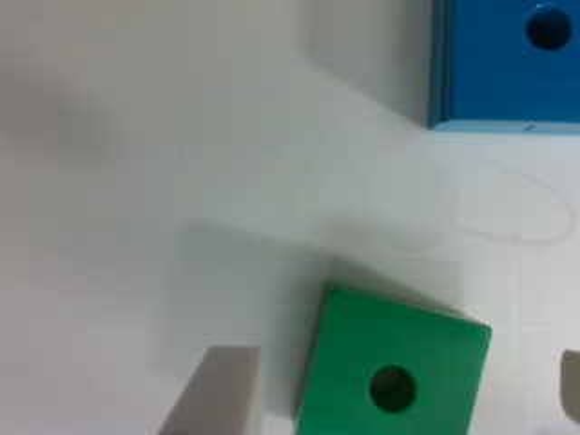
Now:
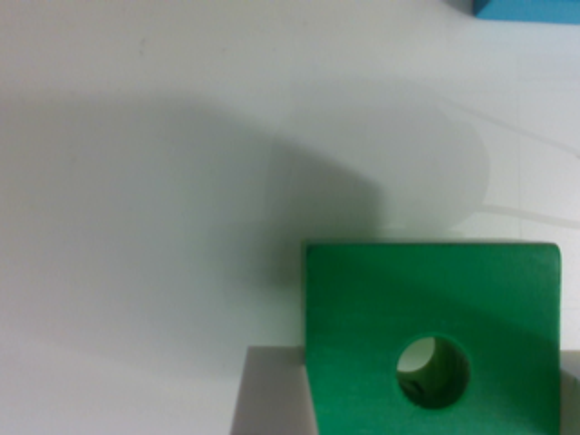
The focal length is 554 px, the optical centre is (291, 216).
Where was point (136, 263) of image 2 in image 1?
[176, 319]
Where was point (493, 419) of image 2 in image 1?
out of view
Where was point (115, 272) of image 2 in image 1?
[159, 326]
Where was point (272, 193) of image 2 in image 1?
[280, 264]
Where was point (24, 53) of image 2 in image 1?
[92, 160]
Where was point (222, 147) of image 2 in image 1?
[241, 230]
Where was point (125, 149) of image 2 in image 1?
[168, 232]
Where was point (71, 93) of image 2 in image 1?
[128, 190]
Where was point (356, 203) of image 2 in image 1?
[345, 272]
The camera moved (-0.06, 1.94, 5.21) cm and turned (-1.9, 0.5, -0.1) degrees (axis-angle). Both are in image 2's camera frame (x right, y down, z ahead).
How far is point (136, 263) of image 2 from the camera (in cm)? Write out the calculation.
In image 1: (176, 319)
Lens distortion: small
Corrected for the turn = (176, 319) rotated by (1.9, -0.5, 0.1) degrees = (171, 300)
Disparity in y = 300 - 263 = 37 px
Pixels from centre = 300 - 216 = 84 px
Depth = (focal length · move down - pixels from centre · move ahead) / disparity = (554 · 1.94 - 84 · 5.21) / 37 = (1074.76 - 437.64) / 37 = 637.12 / 37 = 17.2 cm
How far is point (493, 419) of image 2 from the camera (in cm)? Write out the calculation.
In image 1: out of view, so can't triangulate
Depth ≈ 10.8 cm
